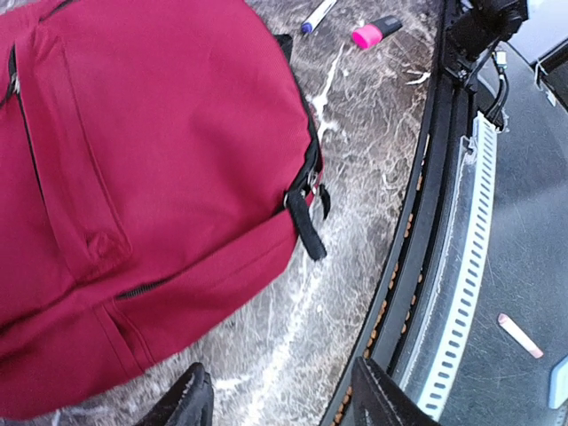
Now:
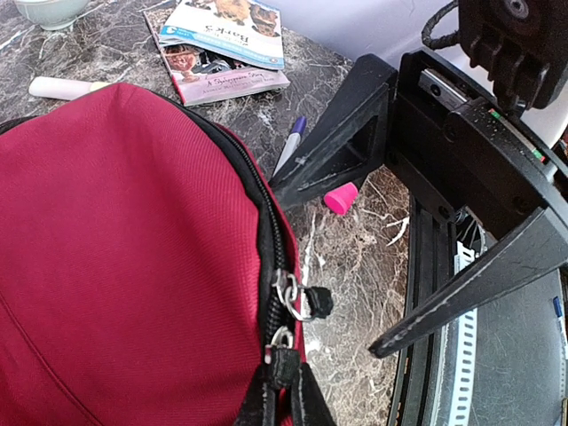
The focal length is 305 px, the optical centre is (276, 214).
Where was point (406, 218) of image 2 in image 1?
[427, 73]
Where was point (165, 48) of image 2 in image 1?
out of view
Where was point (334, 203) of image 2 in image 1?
[359, 39]
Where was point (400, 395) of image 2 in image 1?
[414, 200]
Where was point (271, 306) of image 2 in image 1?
moved
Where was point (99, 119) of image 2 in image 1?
out of view
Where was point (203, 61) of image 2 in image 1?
out of view
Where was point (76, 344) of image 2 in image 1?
[138, 72]
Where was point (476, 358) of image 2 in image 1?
[493, 214]
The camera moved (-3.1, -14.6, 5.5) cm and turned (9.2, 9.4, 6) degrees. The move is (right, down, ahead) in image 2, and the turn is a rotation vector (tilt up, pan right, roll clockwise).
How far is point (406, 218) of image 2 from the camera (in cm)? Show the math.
Match in image 1: (427, 73)
Lens distortion: too large to triangulate
Depth by eye ≈ 33.1 cm
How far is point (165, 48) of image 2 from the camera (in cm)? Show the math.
Match in image 1: out of view, so can't triangulate
Depth by eye ≈ 30.5 cm
